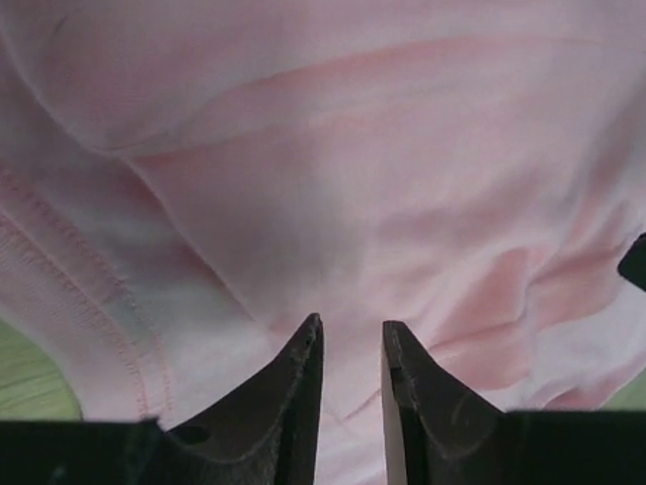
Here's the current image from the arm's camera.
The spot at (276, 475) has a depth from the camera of 6 cm.
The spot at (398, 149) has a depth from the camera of 15 cm.
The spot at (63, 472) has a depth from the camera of 3 cm.
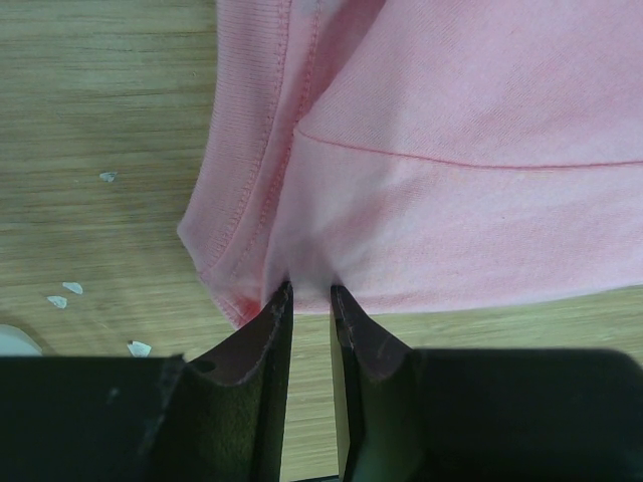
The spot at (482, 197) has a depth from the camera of 13 cm.
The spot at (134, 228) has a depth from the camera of 12 cm.
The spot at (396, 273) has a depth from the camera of 15 cm.
